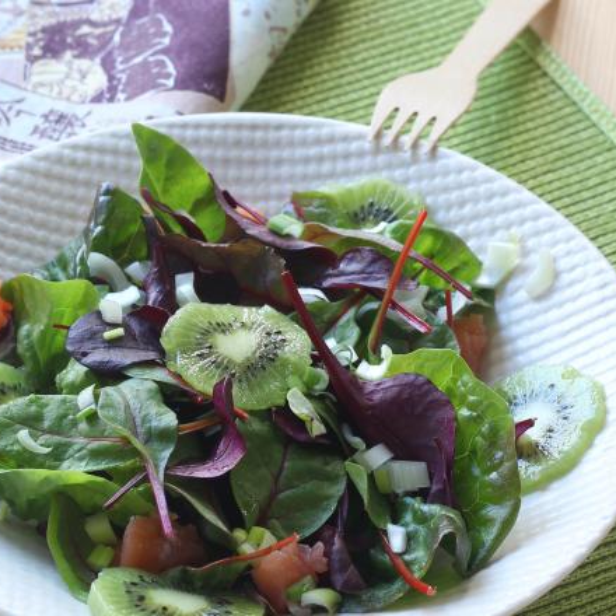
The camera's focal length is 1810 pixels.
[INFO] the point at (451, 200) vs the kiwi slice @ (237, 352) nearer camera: the kiwi slice @ (237, 352)
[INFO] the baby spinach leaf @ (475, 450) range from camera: 52.6 centimetres
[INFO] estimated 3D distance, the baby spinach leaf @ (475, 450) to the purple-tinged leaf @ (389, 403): 2.9 centimetres
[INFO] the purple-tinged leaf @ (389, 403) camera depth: 52.2 centimetres
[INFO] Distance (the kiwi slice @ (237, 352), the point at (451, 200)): 12.0 centimetres
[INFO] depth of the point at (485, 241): 60.8 centimetres
